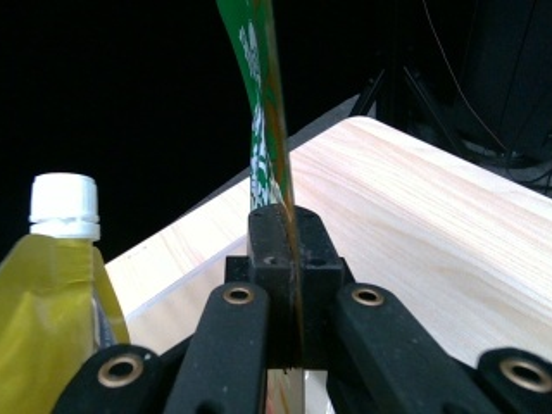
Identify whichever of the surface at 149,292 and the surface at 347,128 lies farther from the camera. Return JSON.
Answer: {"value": "surface at 347,128"}
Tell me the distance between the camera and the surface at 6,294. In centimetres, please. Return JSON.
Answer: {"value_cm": 7.9}
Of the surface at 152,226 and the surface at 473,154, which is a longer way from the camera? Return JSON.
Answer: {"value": "surface at 473,154"}
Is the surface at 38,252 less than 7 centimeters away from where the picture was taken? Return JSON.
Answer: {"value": false}
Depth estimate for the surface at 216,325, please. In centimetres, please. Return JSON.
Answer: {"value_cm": 6.3}
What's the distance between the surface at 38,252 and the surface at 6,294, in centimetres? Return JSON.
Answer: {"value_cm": 1.3}
